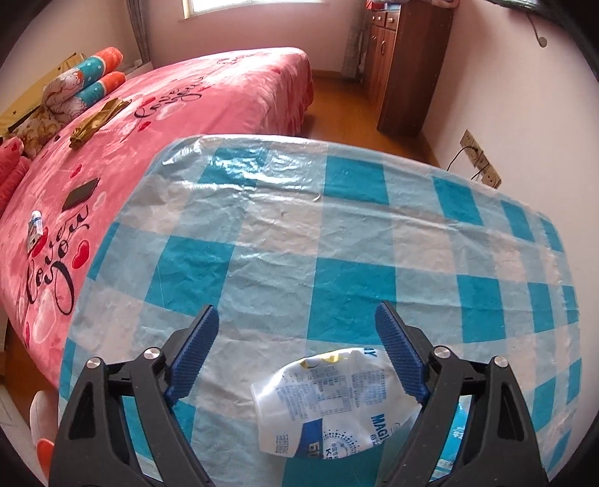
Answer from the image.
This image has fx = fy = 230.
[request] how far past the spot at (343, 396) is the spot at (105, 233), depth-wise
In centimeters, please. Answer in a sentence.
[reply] The distance from the camera to the spot at (105, 233) exceeds that to the spot at (343, 396) by 6.1 centimeters.
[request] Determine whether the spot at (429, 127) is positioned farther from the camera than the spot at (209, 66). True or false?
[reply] true
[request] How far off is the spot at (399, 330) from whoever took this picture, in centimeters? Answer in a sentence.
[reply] In camera coordinates, the spot at (399, 330) has a depth of 8.7 centimeters.
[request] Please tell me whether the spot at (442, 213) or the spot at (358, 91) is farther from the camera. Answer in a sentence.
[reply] Ranking the spot at (442, 213) and the spot at (358, 91) by depth, the farther comes out as the spot at (358, 91).
